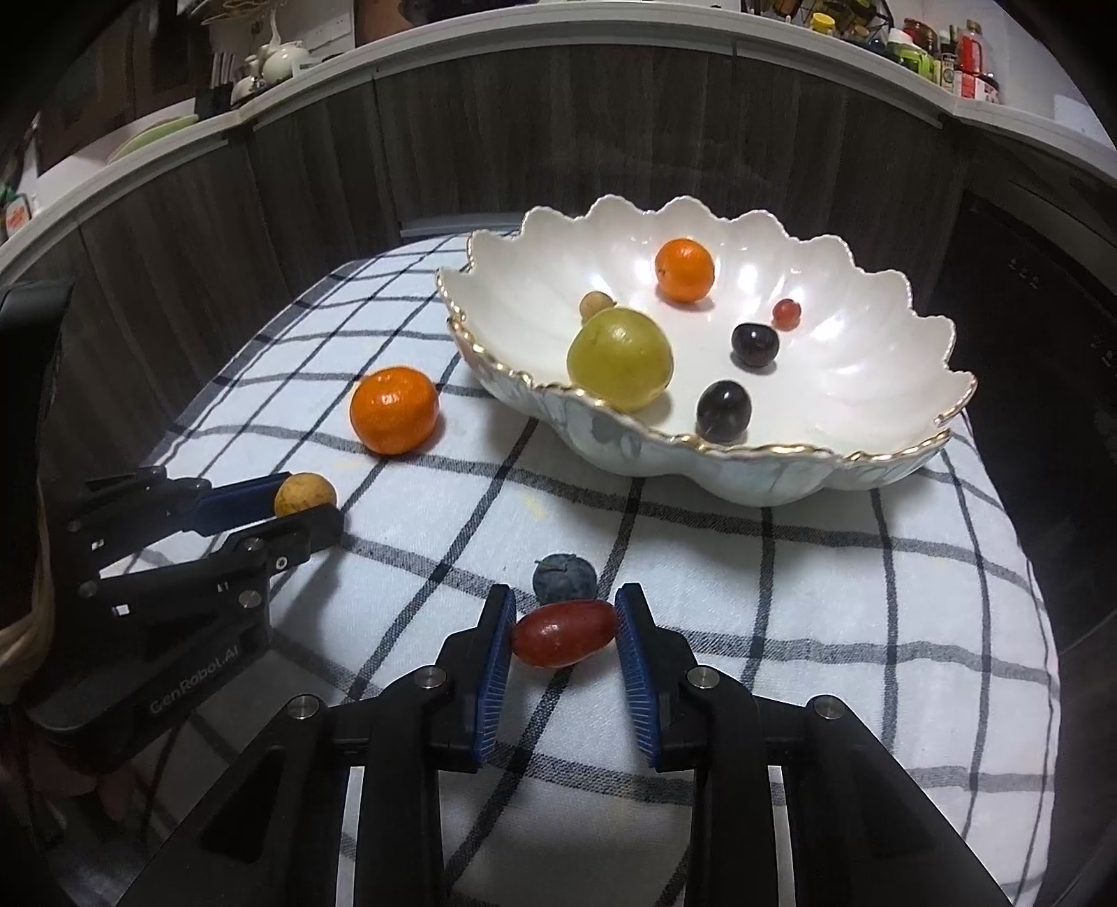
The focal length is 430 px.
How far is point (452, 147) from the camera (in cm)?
55.4
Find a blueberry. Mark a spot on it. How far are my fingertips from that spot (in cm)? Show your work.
Where the fingertips would meet: at (568, 599), depth ≈ 12.9 cm
Blueberry: at (563, 579), depth ≈ 14.3 cm
Ahead = object depth − fingertip depth = 14.3 − 12.9 = 1.4 cm
Right of the fingertips ≈ -0.1 cm
Down from the fingertips ≈ -0.3 cm
Straight-line distance = √(ahead² + right² + down²) = √(1.4² + (-0.1)² + (-0.3)²) = 1.4 cm
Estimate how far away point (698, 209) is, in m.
0.28
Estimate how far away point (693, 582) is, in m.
0.15
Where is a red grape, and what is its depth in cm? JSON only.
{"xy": [563, 633], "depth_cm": 10.7}
